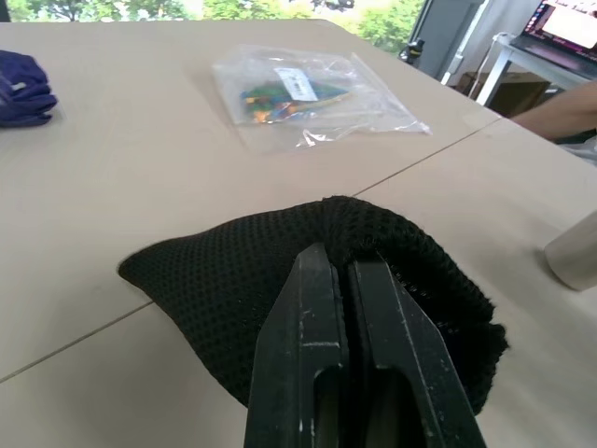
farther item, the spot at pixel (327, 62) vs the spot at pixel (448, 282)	the spot at pixel (327, 62)
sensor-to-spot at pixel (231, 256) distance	122 millimeters
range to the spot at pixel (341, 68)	459 millimeters
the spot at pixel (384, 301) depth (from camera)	66 millimeters
